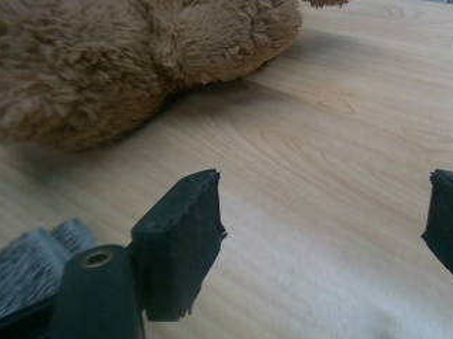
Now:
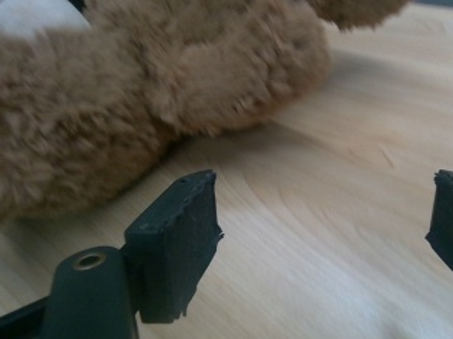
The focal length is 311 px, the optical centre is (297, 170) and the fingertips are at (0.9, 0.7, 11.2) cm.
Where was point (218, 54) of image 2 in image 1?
[210, 10]
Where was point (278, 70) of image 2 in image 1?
[258, 26]
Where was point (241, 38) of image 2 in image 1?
out of view
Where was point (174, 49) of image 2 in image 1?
[174, 9]
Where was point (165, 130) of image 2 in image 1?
[165, 79]
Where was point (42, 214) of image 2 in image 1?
[62, 136]
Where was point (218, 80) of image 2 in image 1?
[211, 32]
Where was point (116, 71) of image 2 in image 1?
[127, 23]
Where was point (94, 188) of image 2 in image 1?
[105, 122]
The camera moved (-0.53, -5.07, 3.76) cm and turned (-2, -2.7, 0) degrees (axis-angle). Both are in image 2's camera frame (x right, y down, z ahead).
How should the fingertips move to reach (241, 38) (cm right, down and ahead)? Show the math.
Same point in image 1: out of view, so can't triangulate
Estimated depth ~ 18.6 cm
Right of the camera = (x - centre x) * depth / focal length = (241 - 297) * 18.6 / 311 = -3.3 cm
Down from the camera = (y - centre y) * depth / focal length = (38 - 170) * 18.6 / 311 = -7.9 cm
From the fingertips = (right, down, depth) - fingertips = (-3.3, -7.9, 18.6) - (0.9, 0.7, 11.2) = (-4.2, -8.6, 7.4) cm
Would closing now pinch that exact spot? no
